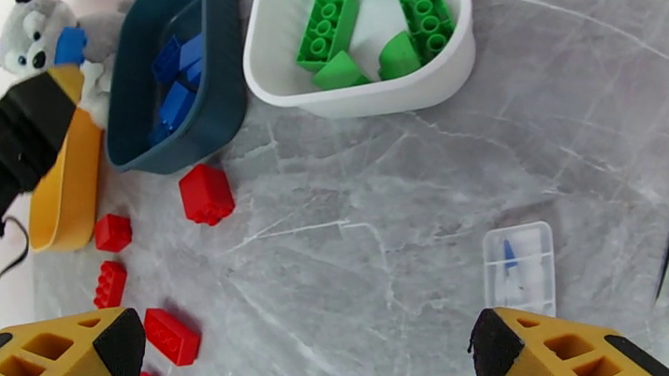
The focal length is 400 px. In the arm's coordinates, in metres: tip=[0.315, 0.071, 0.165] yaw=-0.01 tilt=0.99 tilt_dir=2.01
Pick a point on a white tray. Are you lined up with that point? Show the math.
White tray: pixel (370, 99)
Going straight down, the gripper lands at: (455, 300)
Error right in the image ≈ -0.025 m
Error up in the image ≈ 0.117 m
Image right, in the arm's axes = (cos(yaw), sin(yaw)) = (cos(-0.01), sin(-0.01)) = (1.000, -0.010)
Image up, in the arm's axes = (-sin(yaw), cos(yaw)) = (0.010, 1.000)
Move = error right * image right + error up * image up = -0.025 * (1.000, -0.010) + 0.117 * (0.010, 1.000) = (-0.024, 0.117) m
Target = tip + move = (0.315, 0.071) + (-0.024, 0.117) = (0.291, 0.188) m
Distance to move = sqrt((-0.024)^2 + 0.117^2) = 0.119 m
Lined up (within 0.02 m)? 0.119 >= 0.02, so no
